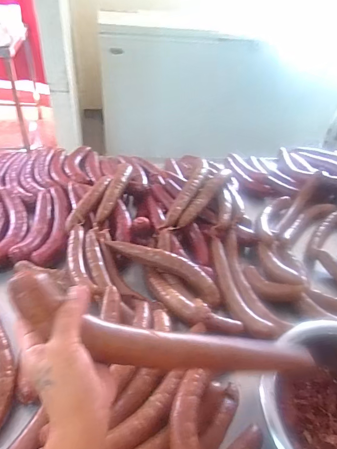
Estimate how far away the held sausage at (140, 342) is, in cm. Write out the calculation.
Opposite edges: (14, 275), (310, 367)
True size: about 30.7 cm
Apparent size = sqrt((310 - 14)^2 + (367 - 275)^2) = 310 px
Focal length: about 330 px
Depth = focal length * true size / apparent size = 330 * 30.7 / 310 = 32.7 cm
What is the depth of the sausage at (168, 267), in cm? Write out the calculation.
Opposite edges: (108, 239), (220, 303)
True size: about 27.1 cm
Apparent size = sqrt((220 - 108)^2 + (303 - 239)^2) = 129 px
Depth = focal length * true size / apparent size = 330 * 27.1 / 129 = 69.3 cm
